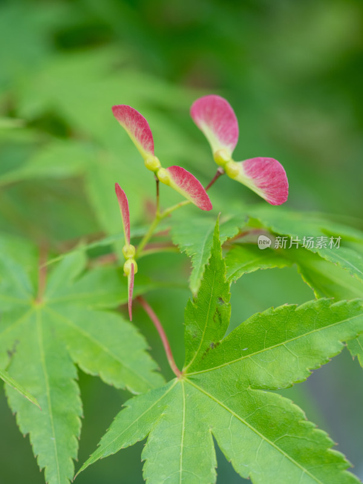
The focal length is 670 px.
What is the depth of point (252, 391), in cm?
13.2
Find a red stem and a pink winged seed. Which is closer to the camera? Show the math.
Red stem: at (161, 334), depth: about 15.7 cm
Pink winged seed: at (124, 211), depth: about 13.4 cm
Comparison: 13.4 < 15.7
Closer: pink winged seed
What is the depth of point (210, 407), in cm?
13.5
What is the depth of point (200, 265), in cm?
13.4
